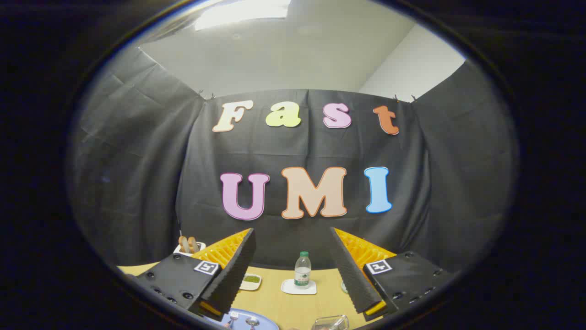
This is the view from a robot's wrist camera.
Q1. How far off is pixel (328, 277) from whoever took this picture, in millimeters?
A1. 526

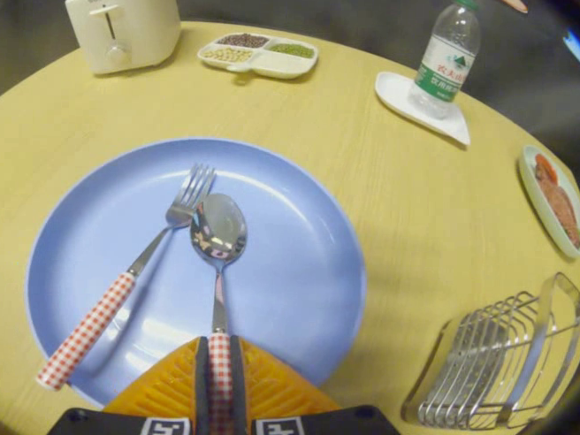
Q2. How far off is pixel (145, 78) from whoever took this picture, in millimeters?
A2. 306

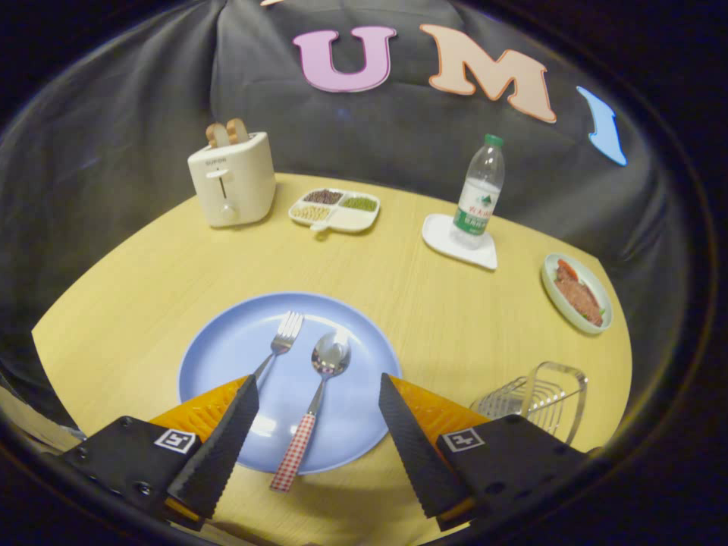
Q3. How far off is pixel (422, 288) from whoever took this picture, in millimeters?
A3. 330

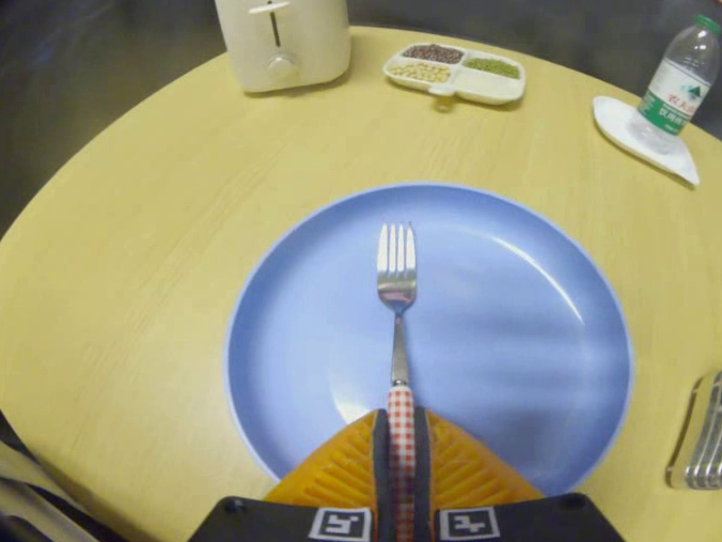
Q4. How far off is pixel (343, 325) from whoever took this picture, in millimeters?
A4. 184

